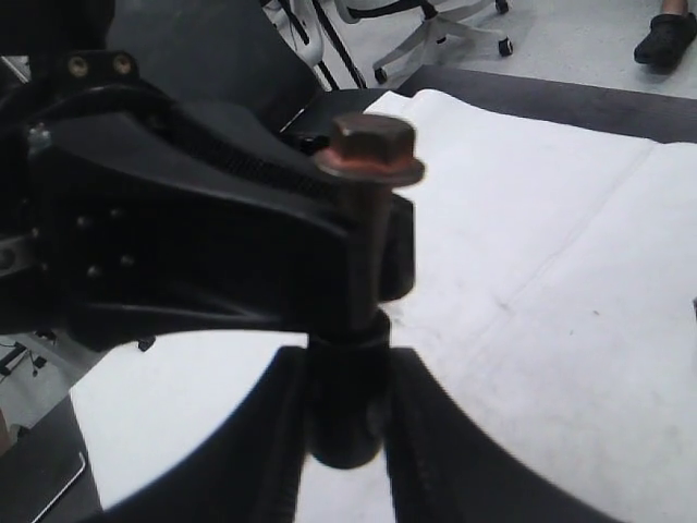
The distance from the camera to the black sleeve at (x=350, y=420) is 4.3 inches.
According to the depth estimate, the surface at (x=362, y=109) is 55.5 inches from the camera.
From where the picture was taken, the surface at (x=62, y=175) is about 4.2 inches away.
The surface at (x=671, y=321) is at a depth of 14.7 inches.
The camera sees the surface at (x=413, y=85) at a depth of 30.4 inches.
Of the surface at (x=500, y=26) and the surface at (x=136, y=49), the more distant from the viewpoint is the surface at (x=500, y=26).
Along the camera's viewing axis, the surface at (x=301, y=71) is 62.7 inches out.
